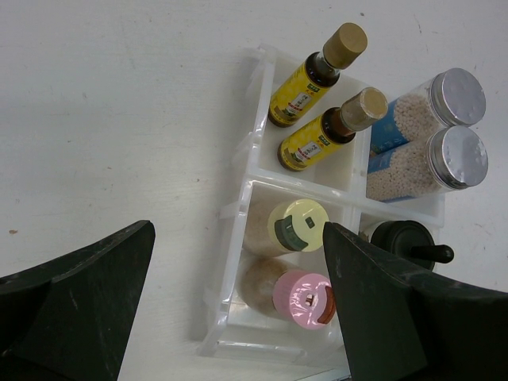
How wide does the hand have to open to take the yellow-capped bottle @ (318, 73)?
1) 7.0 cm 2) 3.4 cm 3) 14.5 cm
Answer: 2
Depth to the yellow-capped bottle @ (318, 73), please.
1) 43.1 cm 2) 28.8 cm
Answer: 2
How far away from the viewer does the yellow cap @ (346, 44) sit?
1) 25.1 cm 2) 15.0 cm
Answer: 1
